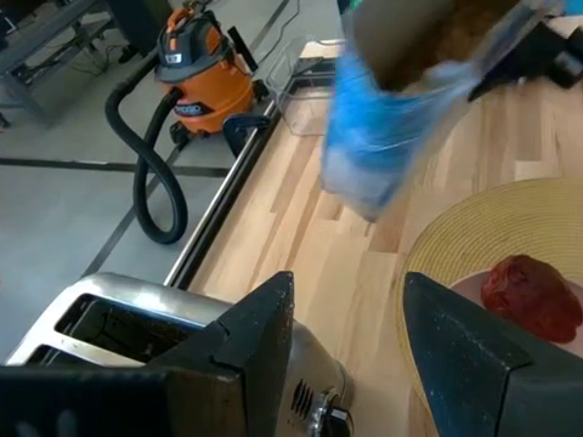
Prompt: Measure how much further back the spot at x=238, y=66 is relative to the spot at x=481, y=376. [mm]
Response: 2244 mm

Prompt: Order the spot at x=577, y=323 and the spot at x=345, y=231 by distance to the camera: which is closest?
Response: The spot at x=577, y=323

Prompt: What depth would a depth sensor at the camera report for the spot at x=168, y=50, in mm?
Response: 2158 mm

Prompt: What's the depth of the spot at x=429, y=216 in this frame, in mm?
Response: 522 mm

Prompt: From where this photo was taken, how far away is the spot at x=109, y=191, in mm?
Response: 2510 mm

Prompt: Measure how far the spot at x=577, y=323 and the spot at x=168, y=50 are from each other. [mm]
Response: 2273 mm

Prompt: Measure how far the spot at x=429, y=216 and the spot at x=481, y=376 are from each other. [mm]
Response: 484 mm

